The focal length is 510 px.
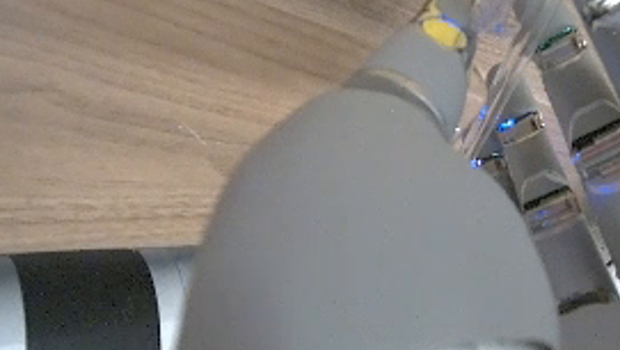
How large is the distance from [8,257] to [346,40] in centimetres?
38.0

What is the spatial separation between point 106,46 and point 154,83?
1.9cm

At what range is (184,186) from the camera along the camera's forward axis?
0.785 feet

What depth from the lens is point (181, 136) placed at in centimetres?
22.6

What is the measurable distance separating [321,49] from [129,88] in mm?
74

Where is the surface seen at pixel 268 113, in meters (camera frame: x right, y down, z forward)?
(-0.015, -0.025, 0.238)

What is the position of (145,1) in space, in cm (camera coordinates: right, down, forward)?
(-5.1, -5.4, 19.5)

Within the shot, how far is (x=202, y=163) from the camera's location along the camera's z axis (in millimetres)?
237

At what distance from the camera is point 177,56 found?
0.684 feet

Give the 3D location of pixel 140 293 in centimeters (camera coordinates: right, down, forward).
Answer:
(-13.8, 9.7, 51.8)

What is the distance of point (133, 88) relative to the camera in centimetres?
20.9

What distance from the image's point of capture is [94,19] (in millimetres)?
192

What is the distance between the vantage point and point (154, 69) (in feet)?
0.683

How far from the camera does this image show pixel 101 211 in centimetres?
22.9

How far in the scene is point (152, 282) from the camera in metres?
0.529
